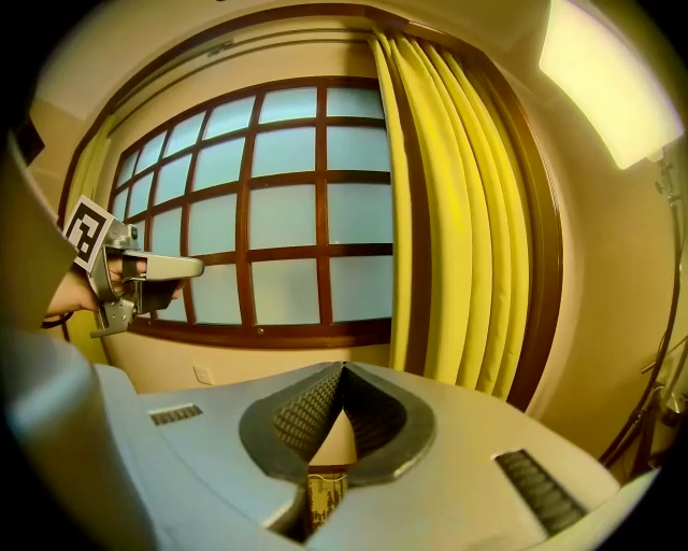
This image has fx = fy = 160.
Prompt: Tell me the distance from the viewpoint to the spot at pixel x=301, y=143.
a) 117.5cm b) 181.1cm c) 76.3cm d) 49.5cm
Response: d

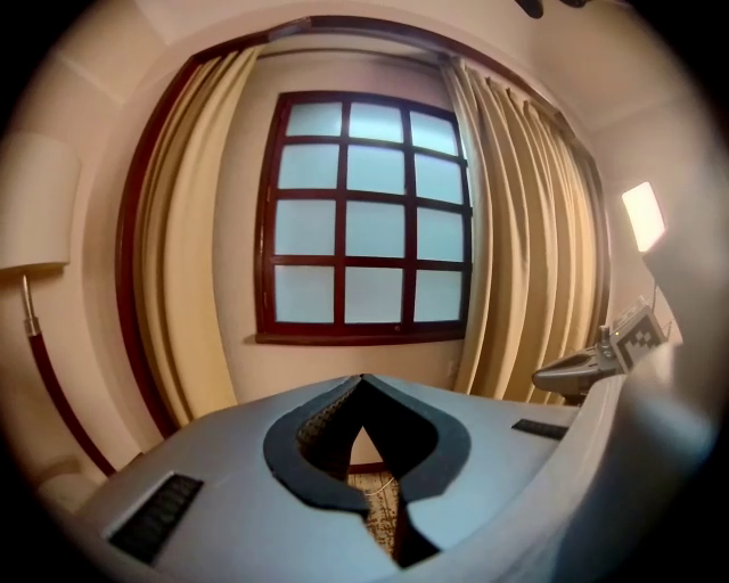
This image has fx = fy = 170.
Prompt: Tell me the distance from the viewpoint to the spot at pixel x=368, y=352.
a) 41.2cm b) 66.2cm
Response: b

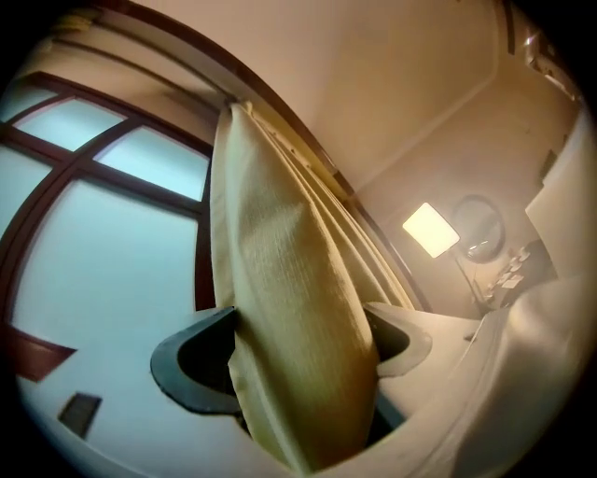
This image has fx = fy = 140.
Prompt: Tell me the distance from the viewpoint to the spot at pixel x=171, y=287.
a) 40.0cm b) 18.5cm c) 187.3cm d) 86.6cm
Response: b

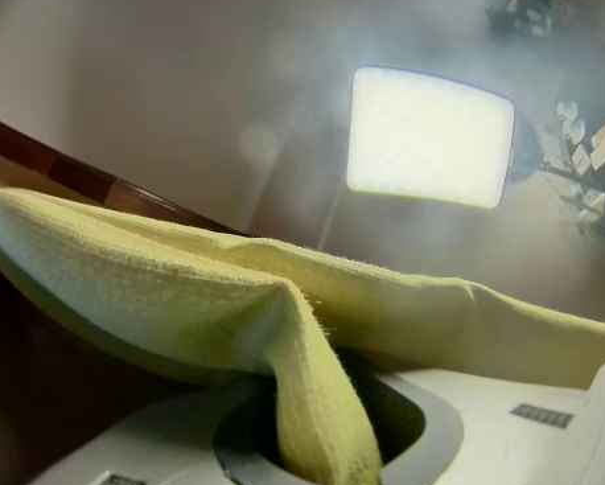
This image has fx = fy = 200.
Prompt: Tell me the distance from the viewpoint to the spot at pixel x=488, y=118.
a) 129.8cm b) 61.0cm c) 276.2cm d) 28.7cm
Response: d

